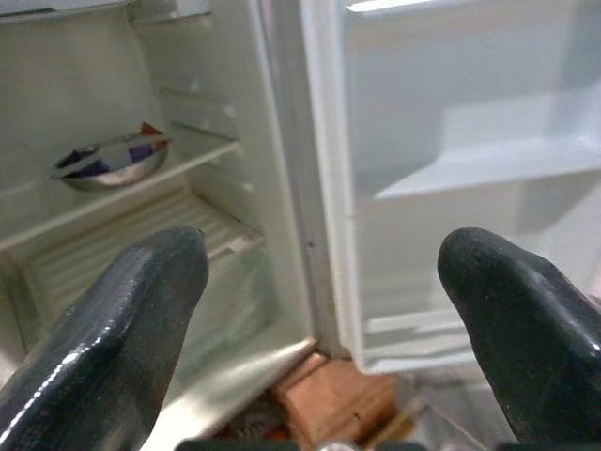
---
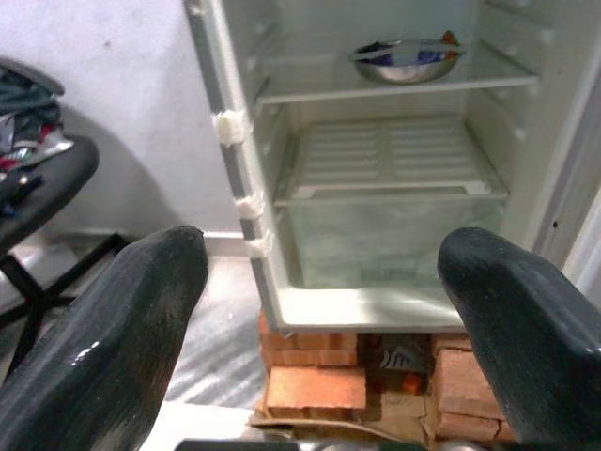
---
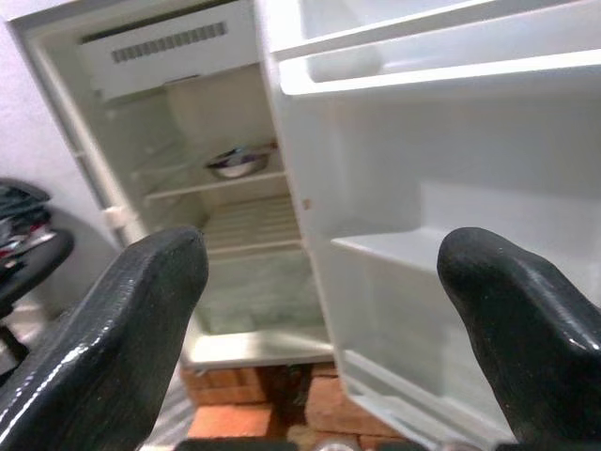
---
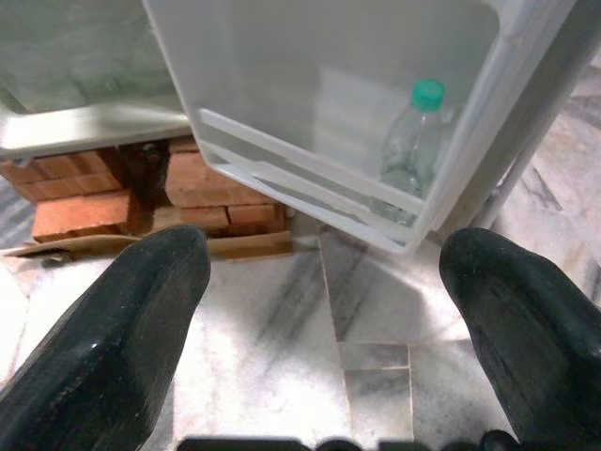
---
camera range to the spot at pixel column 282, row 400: 69.7cm
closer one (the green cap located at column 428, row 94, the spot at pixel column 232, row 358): the green cap located at column 428, row 94
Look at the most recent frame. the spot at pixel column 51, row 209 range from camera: 85.3cm
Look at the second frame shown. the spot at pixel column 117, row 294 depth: 6.4cm
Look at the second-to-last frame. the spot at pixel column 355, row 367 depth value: 65.7cm
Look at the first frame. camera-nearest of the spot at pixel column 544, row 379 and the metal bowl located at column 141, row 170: the spot at pixel column 544, row 379
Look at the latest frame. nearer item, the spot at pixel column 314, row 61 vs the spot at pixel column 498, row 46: the spot at pixel column 498, row 46
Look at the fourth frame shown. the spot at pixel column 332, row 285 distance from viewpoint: 80.9cm
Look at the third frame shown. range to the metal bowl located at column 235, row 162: 80.2cm
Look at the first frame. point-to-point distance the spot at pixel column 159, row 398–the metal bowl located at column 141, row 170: 50.0cm
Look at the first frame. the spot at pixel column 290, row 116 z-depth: 49.9cm
